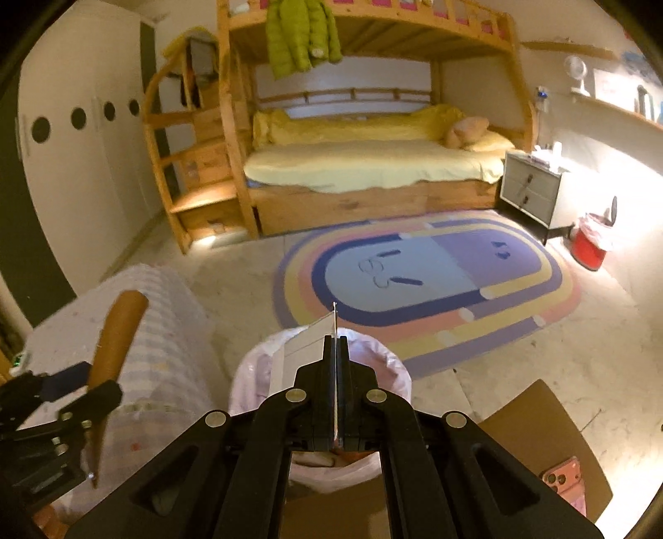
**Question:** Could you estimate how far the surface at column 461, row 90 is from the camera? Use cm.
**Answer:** Approx. 171 centimeters.

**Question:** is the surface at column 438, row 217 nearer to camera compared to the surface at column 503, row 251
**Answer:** No.

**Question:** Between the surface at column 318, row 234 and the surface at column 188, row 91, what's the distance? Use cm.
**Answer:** Approx. 153 centimeters.

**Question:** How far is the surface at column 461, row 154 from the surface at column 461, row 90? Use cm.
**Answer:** Approx. 114 centimeters.

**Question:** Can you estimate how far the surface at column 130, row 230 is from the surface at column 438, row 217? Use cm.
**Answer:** Approx. 215 centimeters.

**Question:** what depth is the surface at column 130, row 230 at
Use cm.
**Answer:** Approx. 145 centimeters.

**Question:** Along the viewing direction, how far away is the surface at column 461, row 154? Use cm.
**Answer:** Approx. 136 centimeters.

